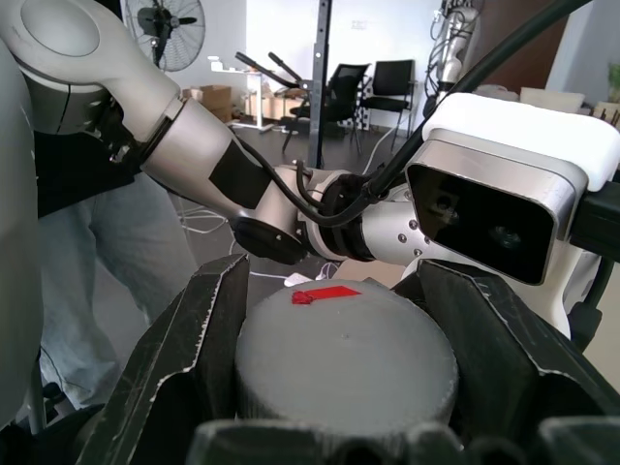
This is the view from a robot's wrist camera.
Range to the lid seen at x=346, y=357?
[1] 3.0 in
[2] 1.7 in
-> 1
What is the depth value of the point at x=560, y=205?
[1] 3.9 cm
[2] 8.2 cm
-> 2
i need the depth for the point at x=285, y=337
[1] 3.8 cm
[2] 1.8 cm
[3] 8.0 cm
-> 3
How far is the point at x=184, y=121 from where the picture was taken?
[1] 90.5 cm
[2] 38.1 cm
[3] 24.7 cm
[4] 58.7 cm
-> 3
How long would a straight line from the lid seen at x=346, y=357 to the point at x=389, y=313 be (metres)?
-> 0.020 m
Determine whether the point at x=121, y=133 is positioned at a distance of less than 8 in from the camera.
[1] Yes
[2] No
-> 2
